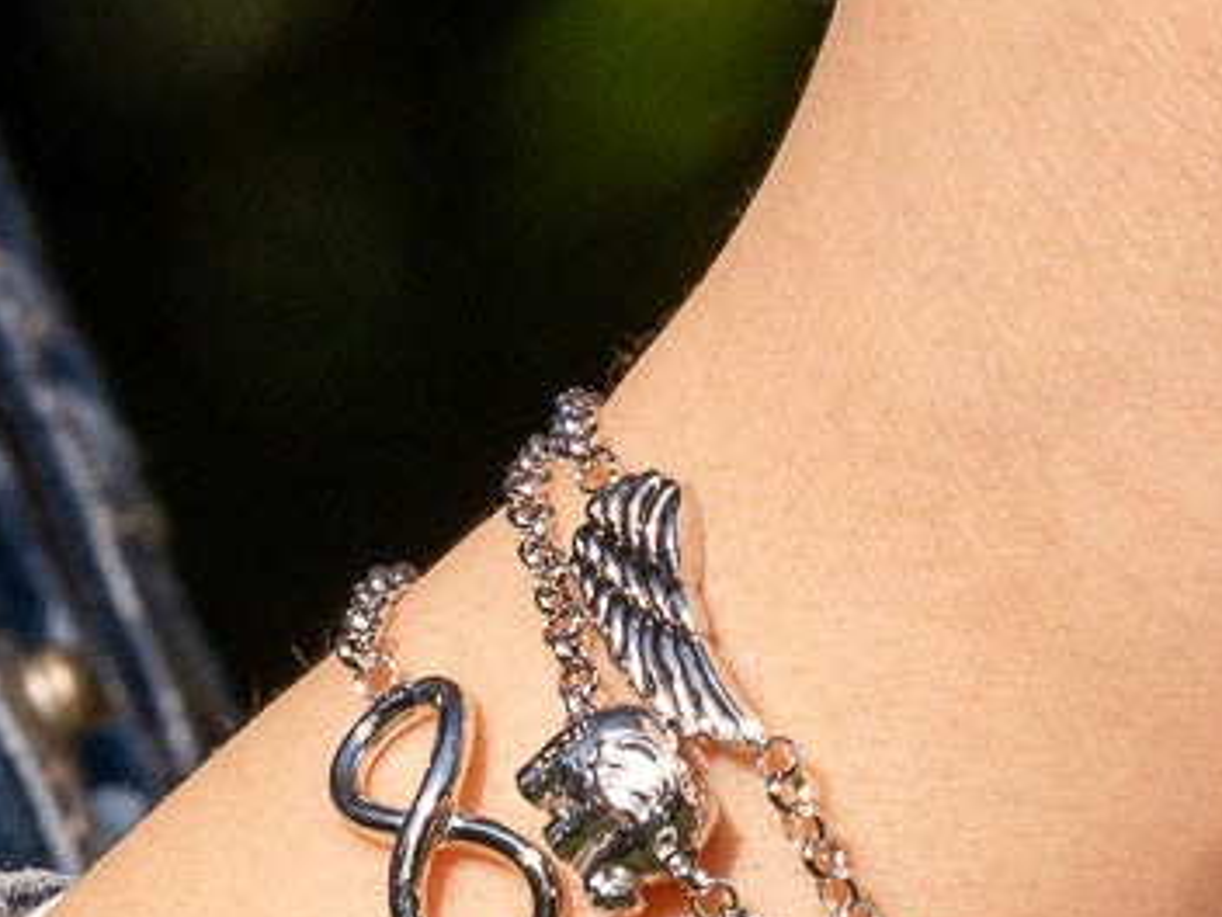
(1) what is distance of the angel wing charm at x=654, y=613 to the camera
A) 198 mm
B) 312 mm
Solution: B
(2) Let me check the distance from the angel wing charm at x=654, y=613 to the infinity charm at x=439, y=838.
Solution: 14 mm
(3) What's the camera's distance to the infinity charm at x=439, y=838?
A) 310 mm
B) 161 mm
Solution: A
